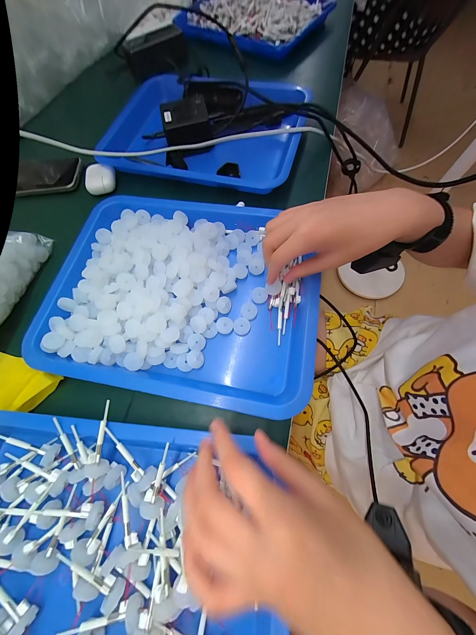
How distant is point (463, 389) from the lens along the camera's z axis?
0.24 m

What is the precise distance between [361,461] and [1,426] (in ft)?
1.48

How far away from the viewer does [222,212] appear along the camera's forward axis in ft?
1.05

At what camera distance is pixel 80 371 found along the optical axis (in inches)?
10.00

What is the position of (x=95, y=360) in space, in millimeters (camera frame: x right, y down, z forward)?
(-165, 49, 267)

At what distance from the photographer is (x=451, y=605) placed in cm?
20.8

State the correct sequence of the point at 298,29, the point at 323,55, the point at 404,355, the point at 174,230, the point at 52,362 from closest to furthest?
the point at 52,362, the point at 174,230, the point at 404,355, the point at 298,29, the point at 323,55

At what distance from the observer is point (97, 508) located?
221mm

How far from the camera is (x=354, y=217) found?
0.653 ft

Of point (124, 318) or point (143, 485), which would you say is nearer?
point (143, 485)

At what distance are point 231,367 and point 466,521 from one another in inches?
9.56

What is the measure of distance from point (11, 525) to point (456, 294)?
1.42 m

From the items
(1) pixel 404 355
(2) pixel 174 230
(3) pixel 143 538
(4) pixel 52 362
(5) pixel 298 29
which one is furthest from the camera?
(5) pixel 298 29

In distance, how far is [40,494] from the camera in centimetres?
22.2

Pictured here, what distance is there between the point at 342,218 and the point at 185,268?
0.18m

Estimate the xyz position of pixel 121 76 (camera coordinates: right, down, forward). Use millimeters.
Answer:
(-251, -518, 495)

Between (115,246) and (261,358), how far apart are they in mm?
241

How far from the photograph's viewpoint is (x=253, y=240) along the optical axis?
327 millimetres

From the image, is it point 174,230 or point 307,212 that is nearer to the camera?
point 307,212

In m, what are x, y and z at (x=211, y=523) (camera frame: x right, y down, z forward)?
(-0.016, 0.126, 0.140)

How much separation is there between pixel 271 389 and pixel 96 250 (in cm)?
29.9

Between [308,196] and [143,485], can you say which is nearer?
[143,485]

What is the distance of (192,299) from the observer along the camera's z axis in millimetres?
279
